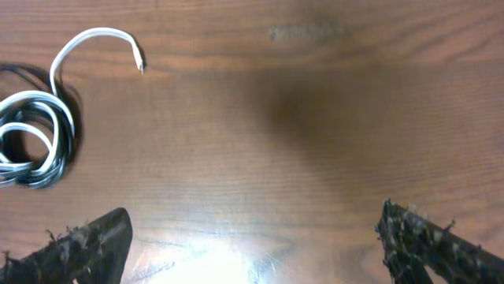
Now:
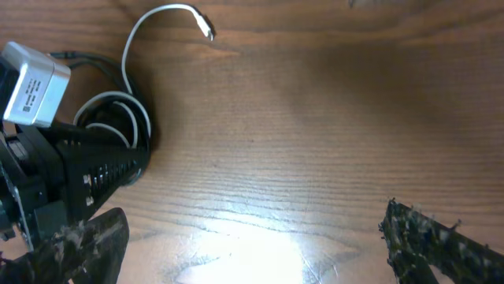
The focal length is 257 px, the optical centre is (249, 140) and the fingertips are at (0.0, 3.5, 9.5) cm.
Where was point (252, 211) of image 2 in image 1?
[193, 217]
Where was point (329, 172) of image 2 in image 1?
[262, 174]
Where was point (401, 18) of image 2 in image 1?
[310, 49]
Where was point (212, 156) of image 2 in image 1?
[154, 167]
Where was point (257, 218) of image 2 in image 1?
[198, 223]
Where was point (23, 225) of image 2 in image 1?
out of view
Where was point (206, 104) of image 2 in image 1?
[148, 119]
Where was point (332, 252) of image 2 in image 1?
[269, 248]
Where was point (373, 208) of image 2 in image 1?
[301, 205]
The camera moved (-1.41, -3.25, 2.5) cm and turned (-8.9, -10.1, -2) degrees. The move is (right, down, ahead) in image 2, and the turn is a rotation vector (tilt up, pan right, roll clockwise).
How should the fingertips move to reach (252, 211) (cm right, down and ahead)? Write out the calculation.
Same point in image 1: (193, 217)
Lens distortion: small
Corrected for the turn = (193, 217) rotated by (8.9, 10.1, 2) degrees = (238, 173)
Disparity in y = 173 - 211 = -38 px
Pixels from centre = 173 - 140 = 33 px
Depth = (focal length * move down - pixels from centre * move ahead) / disparity = (257 * (-3.25) - 33 * 2.5) / (-38) = (-835.25 - 82.5) / (-38) = -917.75 / (-38) = 24.2 cm
Right of the camera = (x - centre x) * depth / focal length = (252 - 249) * 24.2 / 257 = 0.3 cm
Down from the camera = (y - centre y) * depth / focal length = (211 - 140) * 24.2 / 257 = 6.7 cm
Offset = (right, down, depth) - fingertips = (0.3, 6.7, 24.2) - (0.0, 3.5, 9.5) = (0.3, 3.2, 14.7) cm
Would closing now pinch that exact spot? no
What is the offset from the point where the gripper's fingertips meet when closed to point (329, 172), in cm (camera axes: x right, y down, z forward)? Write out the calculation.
Same point in image 1: (262, 174)
Lens distortion: small
Corrected for the turn = (262, 174) rotated by (8.9, 10.1, 2) degrees = (308, 135)
Disparity in y = 135 - 172 = -37 px
Pixels from centre = 135 - 140 = -5 px
Depth = (focal length * move down - pixels from centre * move ahead) / disparity = (257 * (-3.25) - (-5) * 2.5) / (-37) = (-835.25 - (-12.5)) / (-37) = -822.75 / (-37) = 22.2 cm
Right of the camera = (x - centre x) * depth / focal length = (329 - 249) * 22.2 / 257 = 6.9 cm
Down from the camera = (y - centre y) * depth / focal length = (172 - 140) * 22.2 / 257 = 2.8 cm
Offset = (right, down, depth) - fingertips = (6.9, 2.8, 22.2) - (0.0, 3.5, 9.5) = (6.9, -0.7, 12.7) cm
Would closing now pinch that exact spot? no
